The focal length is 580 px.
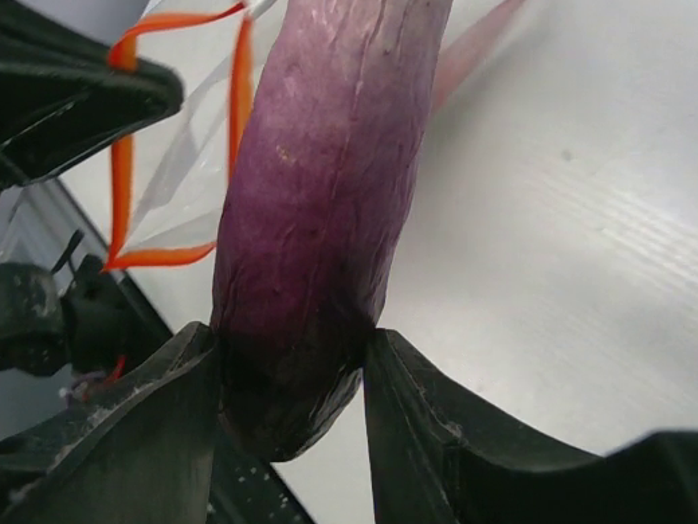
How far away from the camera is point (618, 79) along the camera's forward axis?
1.171 ft

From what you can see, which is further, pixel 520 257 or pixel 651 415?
pixel 520 257

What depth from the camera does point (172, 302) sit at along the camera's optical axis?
0.540 metres

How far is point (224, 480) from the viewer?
46.9 cm

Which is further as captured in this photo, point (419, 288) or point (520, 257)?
point (419, 288)

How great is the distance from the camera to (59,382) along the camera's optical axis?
0.616 metres

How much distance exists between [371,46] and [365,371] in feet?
0.221

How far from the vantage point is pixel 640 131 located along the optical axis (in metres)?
0.346

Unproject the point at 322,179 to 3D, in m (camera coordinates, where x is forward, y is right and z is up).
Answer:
(0.116, -0.005, 0.016)

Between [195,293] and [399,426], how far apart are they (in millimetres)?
460

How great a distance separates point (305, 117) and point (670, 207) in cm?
28.5

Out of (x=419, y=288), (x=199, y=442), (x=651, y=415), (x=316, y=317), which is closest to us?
(x=199, y=442)

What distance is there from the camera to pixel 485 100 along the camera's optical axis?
0.401 metres

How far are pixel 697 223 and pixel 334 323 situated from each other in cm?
27.6

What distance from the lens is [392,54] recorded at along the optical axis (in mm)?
112

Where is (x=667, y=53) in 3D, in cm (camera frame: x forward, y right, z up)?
(34.4, 18.2, 12.0)

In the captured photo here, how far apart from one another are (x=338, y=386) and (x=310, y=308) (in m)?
0.022

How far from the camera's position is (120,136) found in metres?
0.244

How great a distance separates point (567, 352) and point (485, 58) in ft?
0.670

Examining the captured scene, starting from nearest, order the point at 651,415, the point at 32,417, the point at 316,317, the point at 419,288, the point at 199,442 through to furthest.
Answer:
the point at 199,442 → the point at 316,317 → the point at 651,415 → the point at 419,288 → the point at 32,417

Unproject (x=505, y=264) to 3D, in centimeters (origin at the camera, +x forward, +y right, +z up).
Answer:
(37.5, 9.8, -0.1)

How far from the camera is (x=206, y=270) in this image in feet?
1.707

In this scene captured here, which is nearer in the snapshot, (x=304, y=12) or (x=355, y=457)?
(x=304, y=12)
